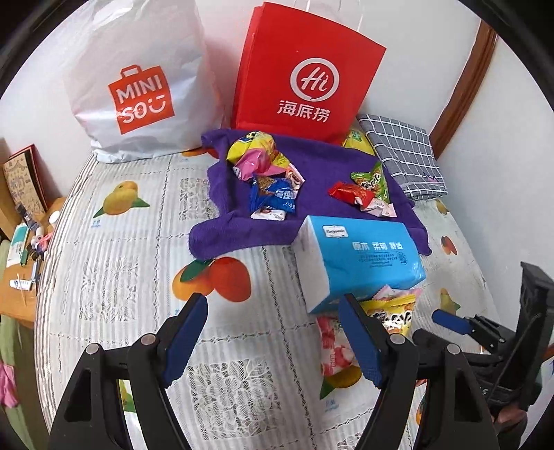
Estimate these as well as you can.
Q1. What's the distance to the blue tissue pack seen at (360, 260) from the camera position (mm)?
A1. about 197 mm

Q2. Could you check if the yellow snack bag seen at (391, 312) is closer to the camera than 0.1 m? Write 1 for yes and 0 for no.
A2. 0

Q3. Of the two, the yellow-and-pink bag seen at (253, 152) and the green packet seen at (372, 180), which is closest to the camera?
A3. the yellow-and-pink bag

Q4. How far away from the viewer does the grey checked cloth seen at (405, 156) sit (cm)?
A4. about 45.2 cm

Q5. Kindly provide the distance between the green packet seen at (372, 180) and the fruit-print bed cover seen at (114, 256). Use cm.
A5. about 41.2 cm

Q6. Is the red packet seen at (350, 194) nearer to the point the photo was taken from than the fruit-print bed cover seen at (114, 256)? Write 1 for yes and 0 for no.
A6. 0

